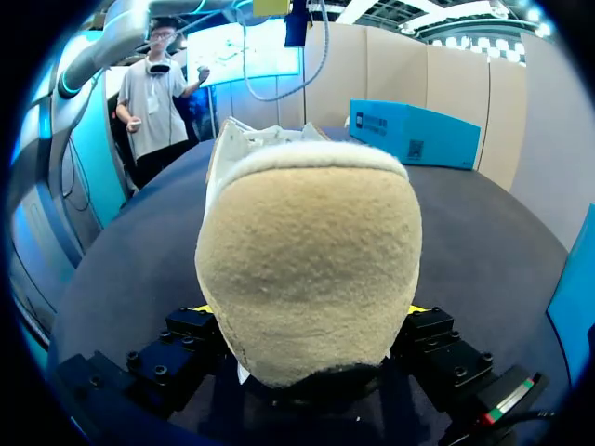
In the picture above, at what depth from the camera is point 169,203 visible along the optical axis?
278 millimetres

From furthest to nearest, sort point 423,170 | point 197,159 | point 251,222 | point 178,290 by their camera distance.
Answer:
1. point 197,159
2. point 423,170
3. point 178,290
4. point 251,222

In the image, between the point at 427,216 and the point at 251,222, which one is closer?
the point at 251,222

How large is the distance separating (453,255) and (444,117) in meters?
0.37

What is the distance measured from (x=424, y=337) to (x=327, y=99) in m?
2.13

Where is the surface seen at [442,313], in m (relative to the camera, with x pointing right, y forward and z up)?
(0.060, 0.068, -0.039)

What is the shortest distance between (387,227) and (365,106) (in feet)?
1.96

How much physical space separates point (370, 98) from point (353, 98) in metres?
0.19

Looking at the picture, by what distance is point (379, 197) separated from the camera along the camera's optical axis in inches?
1.80

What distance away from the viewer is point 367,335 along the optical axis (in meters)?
0.05

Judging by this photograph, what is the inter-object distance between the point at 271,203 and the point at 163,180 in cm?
51.2

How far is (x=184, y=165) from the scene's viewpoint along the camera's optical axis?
0.46 m

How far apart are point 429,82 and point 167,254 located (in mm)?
2735

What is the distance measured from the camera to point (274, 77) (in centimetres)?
143.4

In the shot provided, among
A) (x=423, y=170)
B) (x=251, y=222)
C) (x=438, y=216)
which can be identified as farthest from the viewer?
(x=423, y=170)

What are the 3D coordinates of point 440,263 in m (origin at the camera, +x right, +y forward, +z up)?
(0.128, 0.162, -0.035)

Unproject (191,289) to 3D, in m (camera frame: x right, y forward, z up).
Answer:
(-0.105, 0.144, -0.054)

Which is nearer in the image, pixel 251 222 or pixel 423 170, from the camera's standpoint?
pixel 251 222

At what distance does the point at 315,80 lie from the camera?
1.54 metres

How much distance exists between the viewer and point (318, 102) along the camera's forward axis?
1702mm

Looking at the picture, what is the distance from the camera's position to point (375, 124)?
46.7cm

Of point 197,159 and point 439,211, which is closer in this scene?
point 439,211

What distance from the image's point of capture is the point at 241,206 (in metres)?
0.05
